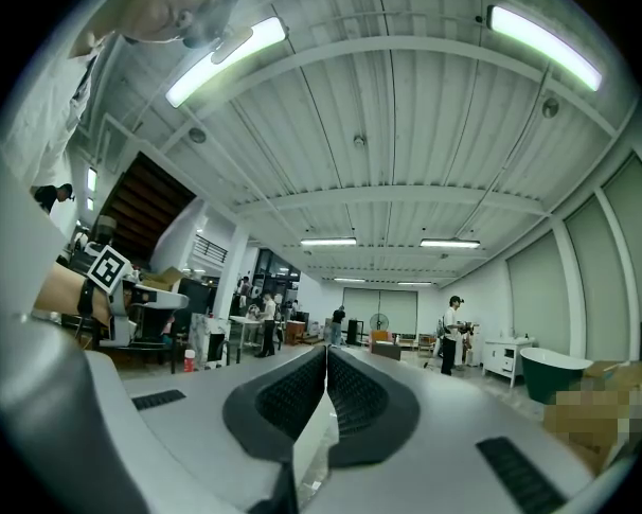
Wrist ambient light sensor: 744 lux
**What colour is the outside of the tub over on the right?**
Dark green

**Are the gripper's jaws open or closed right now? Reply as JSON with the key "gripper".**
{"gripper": "closed"}

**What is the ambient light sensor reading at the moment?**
744 lux

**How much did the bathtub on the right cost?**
I can't tell the bathtub's price from a photo.

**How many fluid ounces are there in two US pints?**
Two US pints make 32 US fluid ounces.

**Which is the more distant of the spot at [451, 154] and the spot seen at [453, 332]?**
The spot seen at [453, 332].

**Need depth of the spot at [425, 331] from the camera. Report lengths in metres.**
4.47 m.

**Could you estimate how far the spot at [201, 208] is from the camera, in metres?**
2.41 m.

